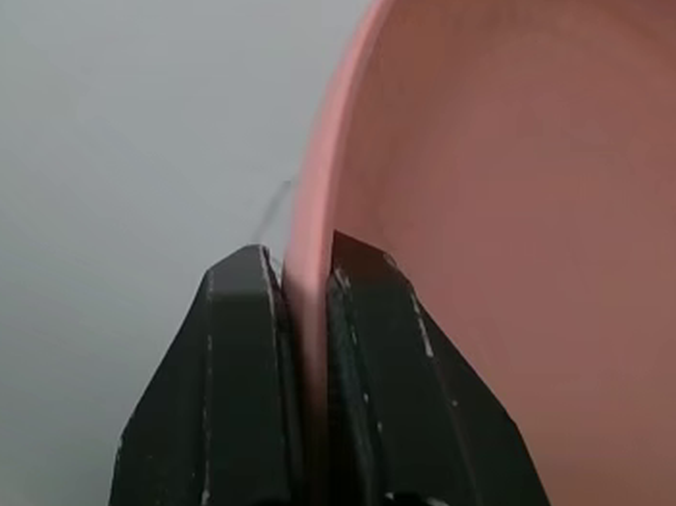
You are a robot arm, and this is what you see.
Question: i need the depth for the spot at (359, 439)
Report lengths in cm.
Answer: 6.6 centimetres

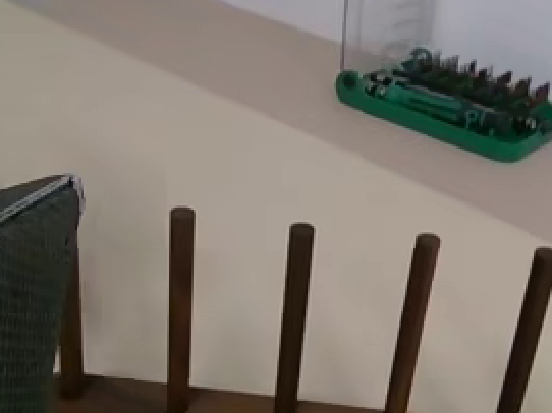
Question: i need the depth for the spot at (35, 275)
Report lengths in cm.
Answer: 8.7 centimetres

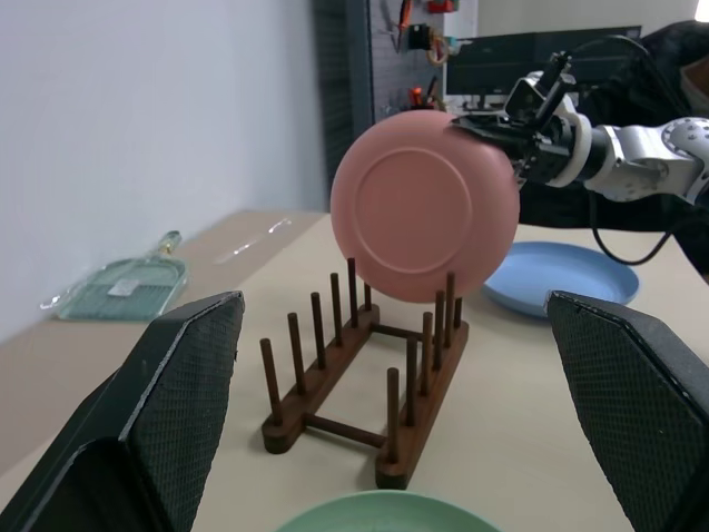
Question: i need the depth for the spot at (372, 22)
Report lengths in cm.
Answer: 109.9 centimetres

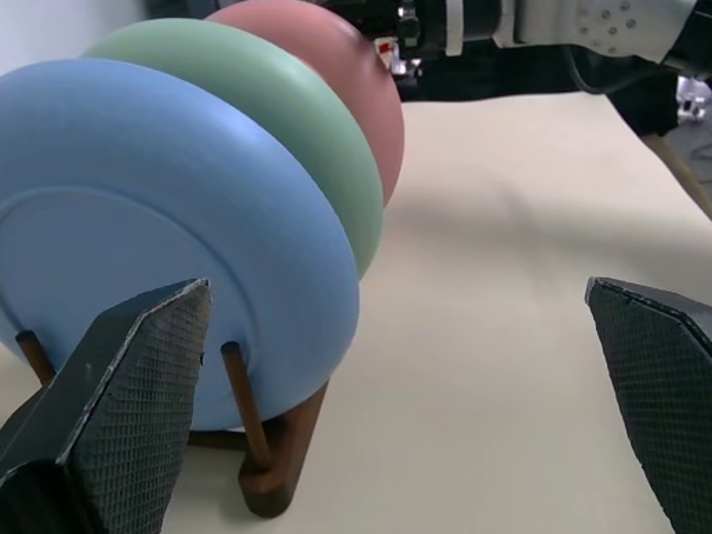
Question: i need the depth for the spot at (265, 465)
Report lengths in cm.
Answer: 24.9 centimetres

